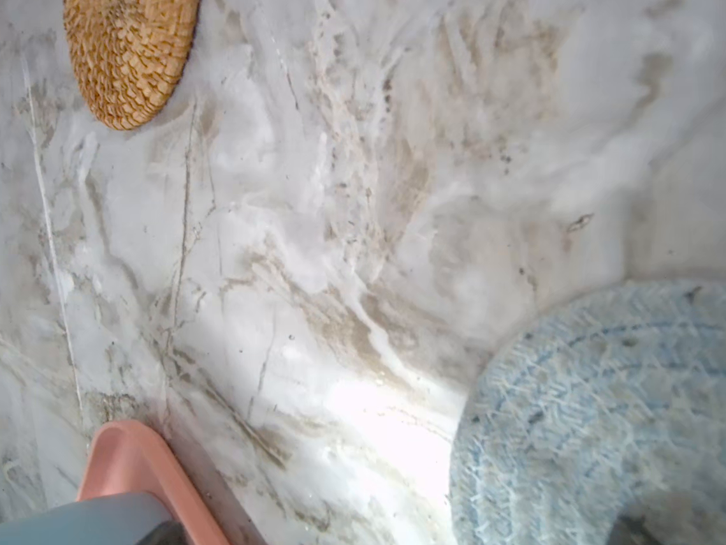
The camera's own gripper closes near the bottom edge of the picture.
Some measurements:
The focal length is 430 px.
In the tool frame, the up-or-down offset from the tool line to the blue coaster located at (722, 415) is 3.1 centimetres up.
